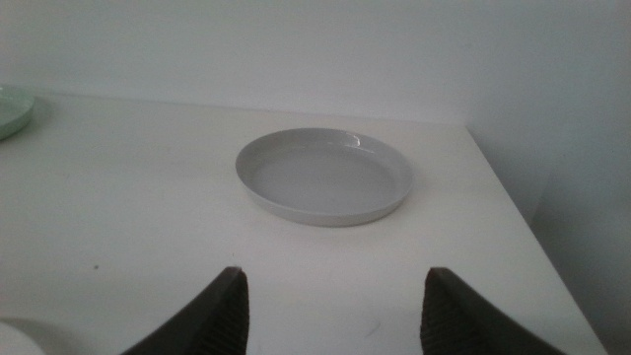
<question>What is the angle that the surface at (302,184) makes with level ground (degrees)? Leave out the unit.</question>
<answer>1</answer>
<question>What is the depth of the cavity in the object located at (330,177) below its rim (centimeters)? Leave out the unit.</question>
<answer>1.6</answer>
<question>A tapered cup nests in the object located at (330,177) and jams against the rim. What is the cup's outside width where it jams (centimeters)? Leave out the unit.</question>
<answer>17.9</answer>
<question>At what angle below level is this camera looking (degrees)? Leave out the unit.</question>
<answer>30</answer>
